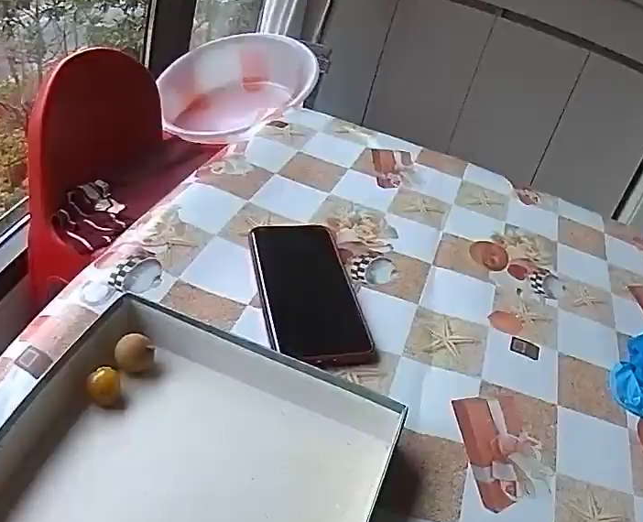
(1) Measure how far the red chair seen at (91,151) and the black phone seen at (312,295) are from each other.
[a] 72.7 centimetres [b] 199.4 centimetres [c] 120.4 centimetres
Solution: [a]
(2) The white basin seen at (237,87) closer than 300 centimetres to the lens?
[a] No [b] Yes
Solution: [b]
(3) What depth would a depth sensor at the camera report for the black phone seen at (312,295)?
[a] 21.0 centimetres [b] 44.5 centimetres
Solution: [b]
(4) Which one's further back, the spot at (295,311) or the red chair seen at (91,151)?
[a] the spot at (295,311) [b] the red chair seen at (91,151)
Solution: [b]
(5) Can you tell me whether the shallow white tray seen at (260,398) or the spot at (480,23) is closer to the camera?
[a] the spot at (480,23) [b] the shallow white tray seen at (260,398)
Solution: [b]
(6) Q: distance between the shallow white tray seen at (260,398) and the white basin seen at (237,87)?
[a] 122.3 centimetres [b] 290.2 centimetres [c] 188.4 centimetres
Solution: [a]
